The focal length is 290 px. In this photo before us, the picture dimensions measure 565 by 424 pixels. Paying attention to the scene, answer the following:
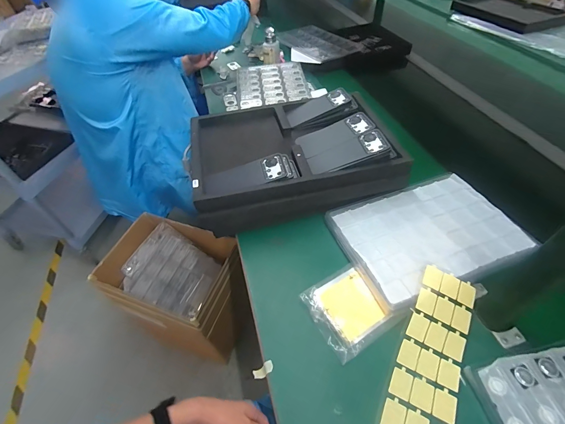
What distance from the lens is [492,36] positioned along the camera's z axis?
1.26m

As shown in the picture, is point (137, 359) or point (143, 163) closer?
point (143, 163)

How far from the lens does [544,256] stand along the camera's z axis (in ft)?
1.11

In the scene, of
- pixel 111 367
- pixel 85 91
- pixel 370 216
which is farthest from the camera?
pixel 111 367

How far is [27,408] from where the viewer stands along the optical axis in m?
1.06

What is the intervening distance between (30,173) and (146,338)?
2.702 feet

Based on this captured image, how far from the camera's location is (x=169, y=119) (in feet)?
3.23

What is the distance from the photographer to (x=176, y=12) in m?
0.81

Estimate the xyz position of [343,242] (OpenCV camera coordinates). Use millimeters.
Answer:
(116, 58, 548)

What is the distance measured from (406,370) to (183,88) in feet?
3.29

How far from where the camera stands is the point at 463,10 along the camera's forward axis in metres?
1.45

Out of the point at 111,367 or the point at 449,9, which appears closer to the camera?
the point at 111,367

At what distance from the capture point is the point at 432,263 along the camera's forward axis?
49.1 cm

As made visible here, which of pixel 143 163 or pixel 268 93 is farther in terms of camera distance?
pixel 143 163

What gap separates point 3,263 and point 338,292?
6.462ft

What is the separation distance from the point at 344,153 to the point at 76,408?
131.0 centimetres

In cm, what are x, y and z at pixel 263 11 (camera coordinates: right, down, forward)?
(-9.0, -96.0, 138.0)

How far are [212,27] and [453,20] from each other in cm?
127.2

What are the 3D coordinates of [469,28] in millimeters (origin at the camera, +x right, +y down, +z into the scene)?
(880, -866, 1361)

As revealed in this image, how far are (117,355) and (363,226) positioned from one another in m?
1.17

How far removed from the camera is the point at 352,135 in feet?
1.97

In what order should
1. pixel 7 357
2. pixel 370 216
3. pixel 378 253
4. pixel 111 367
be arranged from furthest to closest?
pixel 7 357, pixel 111 367, pixel 370 216, pixel 378 253

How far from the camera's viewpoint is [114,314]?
4.138 feet
